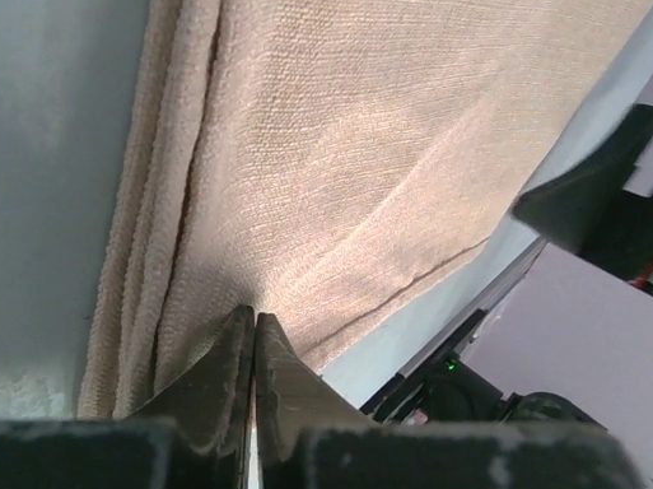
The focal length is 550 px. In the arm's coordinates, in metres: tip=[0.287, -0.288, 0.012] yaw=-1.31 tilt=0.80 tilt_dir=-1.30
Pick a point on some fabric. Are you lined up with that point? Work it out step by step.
Fabric: pixel (369, 75)
Going straight down, the gripper lands at: (253, 321)
Gap right in the picture: about 0.042 m
Gap up in the picture: about 0.056 m
Picture right, in the arm's axes = (cos(yaw), sin(yaw)) = (cos(-1.31), sin(-1.31)) = (0.258, -0.966)
Picture up, in the arm's axes = (-sin(yaw), cos(yaw)) = (0.966, 0.258)
Move = gap right * picture right + gap up * picture up = 0.042 * (0.258, -0.966) + 0.056 * (0.966, 0.258) = (0.065, -0.026) m
Target = tip + move = (0.287, -0.288) + (0.065, -0.026) = (0.352, -0.314) m
Length of the move = sqrt(0.065^2 + (-0.026)^2) = 0.070 m
Lined up (within 0.02 m)? 0.070 >= 0.02, so no
